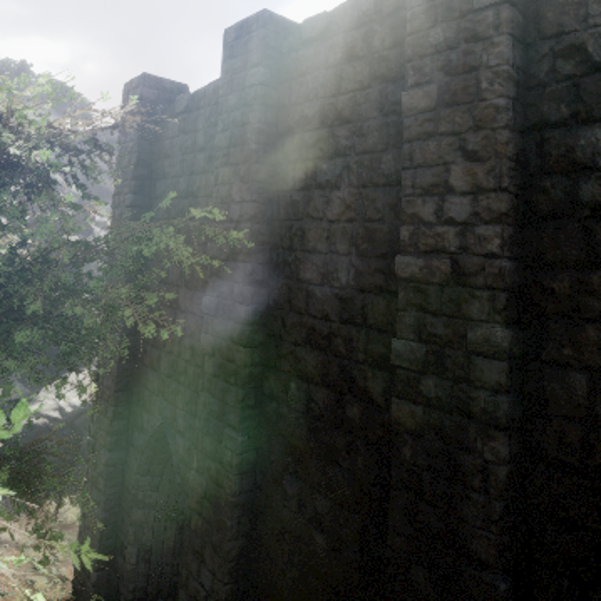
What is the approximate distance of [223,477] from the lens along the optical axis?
9.06m

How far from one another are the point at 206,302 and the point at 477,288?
5.21 meters

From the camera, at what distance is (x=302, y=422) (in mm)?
8265

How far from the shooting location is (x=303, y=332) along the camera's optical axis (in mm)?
8250

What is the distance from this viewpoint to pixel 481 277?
222 inches

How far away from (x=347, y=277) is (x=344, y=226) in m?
0.72

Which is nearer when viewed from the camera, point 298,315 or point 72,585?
point 298,315

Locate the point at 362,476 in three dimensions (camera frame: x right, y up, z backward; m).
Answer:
(0.77, -2.21, -7.37)

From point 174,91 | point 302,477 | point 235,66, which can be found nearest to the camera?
point 302,477

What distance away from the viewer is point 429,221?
6.09 m

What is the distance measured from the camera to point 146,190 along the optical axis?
41.1ft

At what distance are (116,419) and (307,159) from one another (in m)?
7.96

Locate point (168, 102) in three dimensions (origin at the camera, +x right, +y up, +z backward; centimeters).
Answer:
(-332, 495, -1270)

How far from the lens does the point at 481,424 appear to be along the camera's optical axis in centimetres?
569

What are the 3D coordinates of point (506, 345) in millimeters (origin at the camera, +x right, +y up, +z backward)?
(1984, -406, -5467)

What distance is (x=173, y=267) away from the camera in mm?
11449

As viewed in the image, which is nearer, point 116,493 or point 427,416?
point 427,416

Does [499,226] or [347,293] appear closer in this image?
[499,226]

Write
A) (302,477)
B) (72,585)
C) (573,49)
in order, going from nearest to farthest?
(573,49) < (302,477) < (72,585)

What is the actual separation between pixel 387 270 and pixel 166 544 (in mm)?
8882

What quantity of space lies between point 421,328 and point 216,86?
6.89m

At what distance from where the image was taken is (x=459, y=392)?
5865mm

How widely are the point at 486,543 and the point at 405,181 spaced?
3.80 metres
